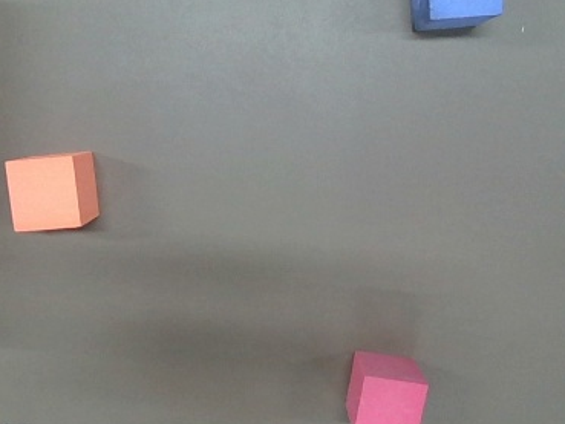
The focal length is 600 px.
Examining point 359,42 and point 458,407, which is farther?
point 458,407

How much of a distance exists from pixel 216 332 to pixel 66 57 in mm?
298

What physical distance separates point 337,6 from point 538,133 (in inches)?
8.66

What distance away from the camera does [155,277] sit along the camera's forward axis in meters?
0.573

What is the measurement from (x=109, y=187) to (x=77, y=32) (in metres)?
0.145

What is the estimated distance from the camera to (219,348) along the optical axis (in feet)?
1.927

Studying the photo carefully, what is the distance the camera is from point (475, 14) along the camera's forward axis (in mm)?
487

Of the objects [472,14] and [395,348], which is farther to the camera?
[395,348]

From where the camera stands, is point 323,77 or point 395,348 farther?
point 395,348

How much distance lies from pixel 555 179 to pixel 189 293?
0.364 meters

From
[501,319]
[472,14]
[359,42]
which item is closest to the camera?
[472,14]

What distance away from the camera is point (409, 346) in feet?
1.947

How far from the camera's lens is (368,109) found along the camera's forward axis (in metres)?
0.554

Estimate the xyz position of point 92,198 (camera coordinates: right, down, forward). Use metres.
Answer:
(-0.176, -0.013, 0.540)

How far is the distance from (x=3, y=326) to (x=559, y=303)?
1.803ft

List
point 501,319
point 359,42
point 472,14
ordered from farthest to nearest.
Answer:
point 501,319
point 359,42
point 472,14

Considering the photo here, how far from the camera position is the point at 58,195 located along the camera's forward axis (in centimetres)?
49.4

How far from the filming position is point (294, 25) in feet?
1.769

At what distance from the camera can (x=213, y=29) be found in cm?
53.7

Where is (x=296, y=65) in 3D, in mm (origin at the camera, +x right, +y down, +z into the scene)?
(12, -134, 545)

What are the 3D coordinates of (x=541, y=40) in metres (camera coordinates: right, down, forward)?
(0.233, -0.155, 0.550)

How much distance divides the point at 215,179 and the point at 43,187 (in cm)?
15.4

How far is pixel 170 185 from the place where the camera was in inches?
22.01
